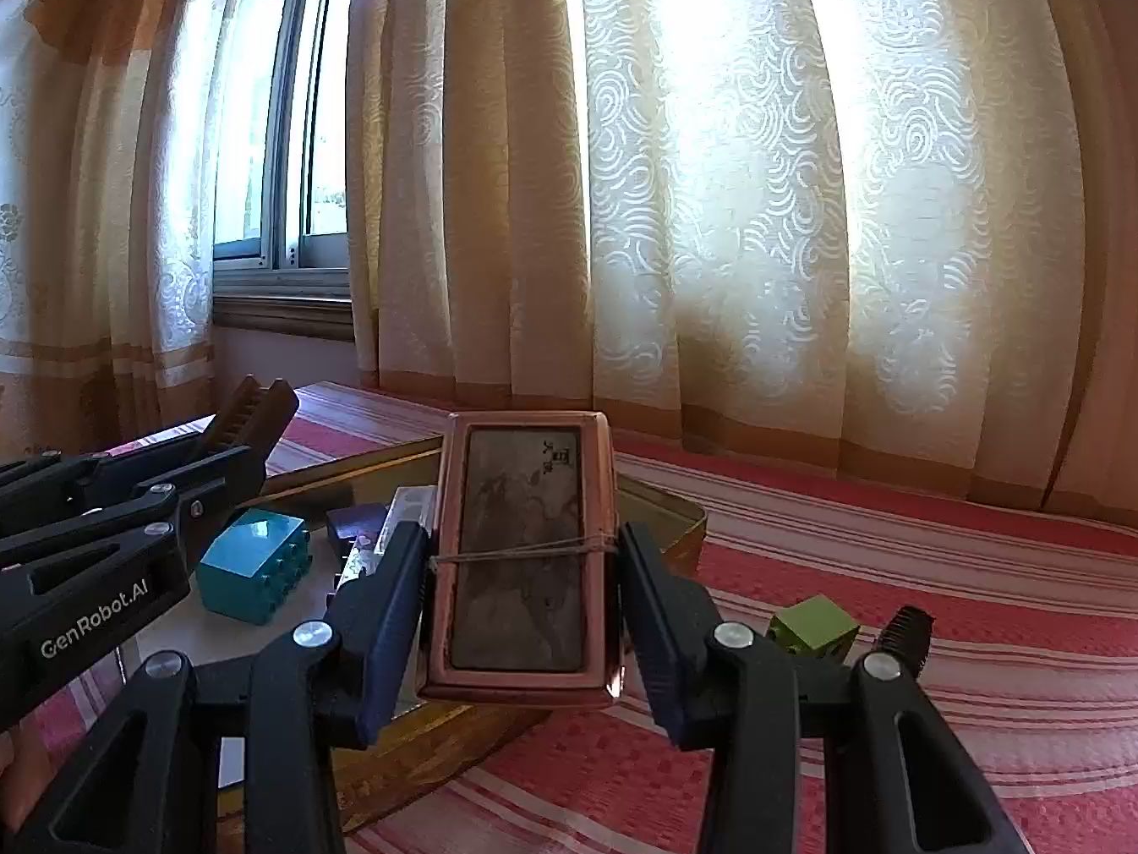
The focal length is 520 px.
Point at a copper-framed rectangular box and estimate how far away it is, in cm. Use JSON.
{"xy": [444, 678], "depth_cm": 9.2}
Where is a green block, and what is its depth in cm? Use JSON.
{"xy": [815, 629], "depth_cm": 19.7}
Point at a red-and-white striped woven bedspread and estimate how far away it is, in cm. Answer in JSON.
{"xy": [571, 804], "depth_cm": 14.8}
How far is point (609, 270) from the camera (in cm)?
46.6
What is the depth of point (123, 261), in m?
0.809
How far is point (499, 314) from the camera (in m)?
0.549
